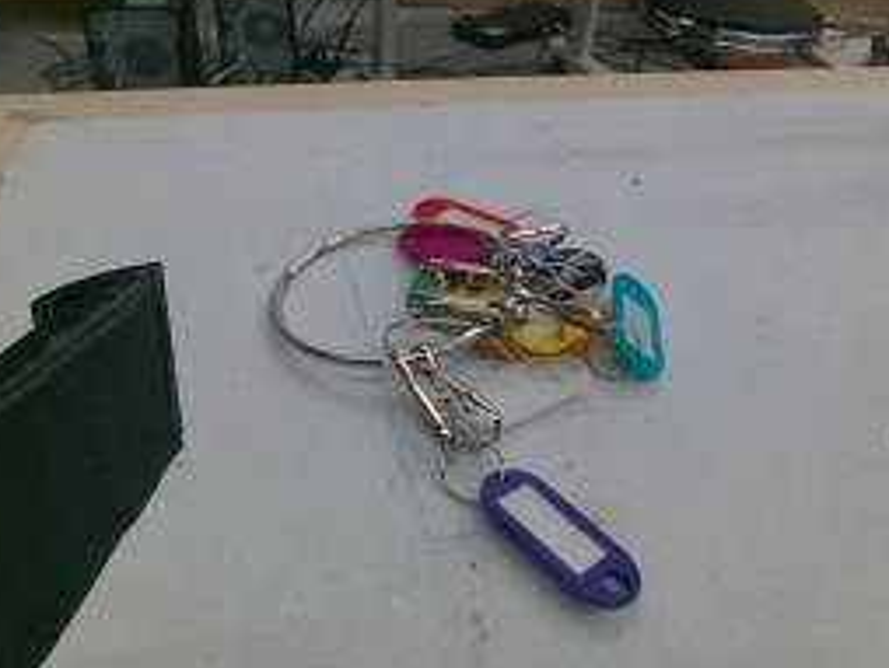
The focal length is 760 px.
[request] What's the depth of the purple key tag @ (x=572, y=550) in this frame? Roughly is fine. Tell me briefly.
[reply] From the lens, the purple key tag @ (x=572, y=550) is about 19 centimeters away.
